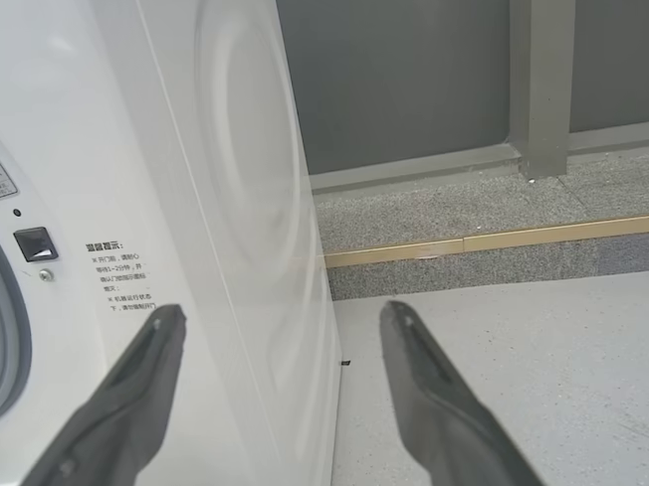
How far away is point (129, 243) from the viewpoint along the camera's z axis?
27.5 centimetres

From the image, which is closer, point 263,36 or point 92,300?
point 92,300

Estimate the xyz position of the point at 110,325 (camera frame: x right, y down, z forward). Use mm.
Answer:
(-138, 54, 304)

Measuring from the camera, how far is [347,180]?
120.2cm

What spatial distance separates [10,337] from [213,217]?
0.18m

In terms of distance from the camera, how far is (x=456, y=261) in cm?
100.7

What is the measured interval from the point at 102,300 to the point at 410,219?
848 millimetres

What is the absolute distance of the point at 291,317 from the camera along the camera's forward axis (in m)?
0.53

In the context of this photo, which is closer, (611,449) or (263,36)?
(263,36)

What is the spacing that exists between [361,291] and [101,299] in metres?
0.79

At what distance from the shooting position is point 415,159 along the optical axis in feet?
3.88

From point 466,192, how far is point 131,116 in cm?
97.1

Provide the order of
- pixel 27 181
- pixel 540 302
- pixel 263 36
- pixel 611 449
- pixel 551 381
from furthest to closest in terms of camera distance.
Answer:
pixel 540 302
pixel 551 381
pixel 611 449
pixel 263 36
pixel 27 181

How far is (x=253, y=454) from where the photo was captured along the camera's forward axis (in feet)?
1.21

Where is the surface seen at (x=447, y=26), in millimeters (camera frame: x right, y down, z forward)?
(254, -452, 1041)

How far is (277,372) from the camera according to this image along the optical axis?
45.2 cm

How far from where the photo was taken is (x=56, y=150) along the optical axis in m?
0.25
